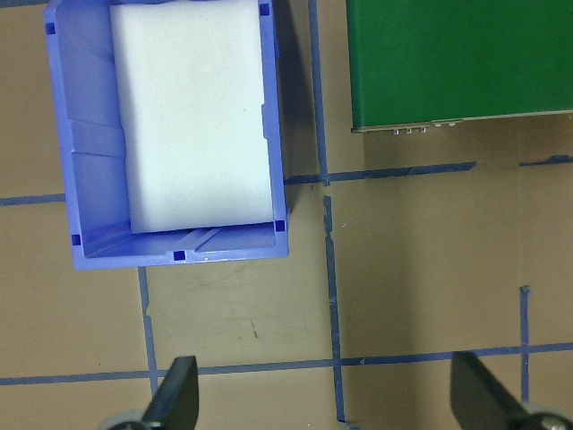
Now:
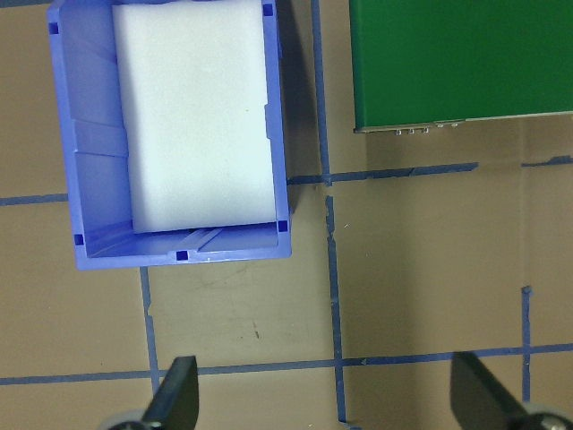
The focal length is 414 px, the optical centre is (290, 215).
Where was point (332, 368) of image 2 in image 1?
[330, 368]
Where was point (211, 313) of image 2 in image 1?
[210, 313]
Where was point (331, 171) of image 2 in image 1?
[329, 171]
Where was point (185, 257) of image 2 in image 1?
[183, 257]
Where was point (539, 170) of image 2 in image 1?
[537, 169]
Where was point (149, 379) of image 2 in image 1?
[147, 379]
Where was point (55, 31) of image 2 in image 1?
[52, 31]
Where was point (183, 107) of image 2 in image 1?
[181, 107]
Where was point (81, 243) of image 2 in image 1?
[78, 243]
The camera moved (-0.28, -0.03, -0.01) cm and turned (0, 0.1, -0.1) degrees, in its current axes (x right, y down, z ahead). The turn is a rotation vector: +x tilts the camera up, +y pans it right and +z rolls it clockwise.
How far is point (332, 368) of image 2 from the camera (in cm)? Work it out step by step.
Match in image 1: (330, 368)
Lens distortion: small
With the camera's turn undone = (330, 368) rotated by (0, -0.1, 0.1) degrees = (329, 368)
Parallax in x = 329 - 332 = -3 px, too small to triangulate
Depth by eye ~ 53.0 cm
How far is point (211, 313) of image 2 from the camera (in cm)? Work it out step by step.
Match in image 1: (210, 313)
Lens distortion: small
With the camera's turn undone = (210, 313) rotated by (0, -0.1, 0.1) degrees = (209, 313)
Parallax in x = 209 - 211 = -2 px, too small to triangulate
Depth by eye ~ 52.7 cm
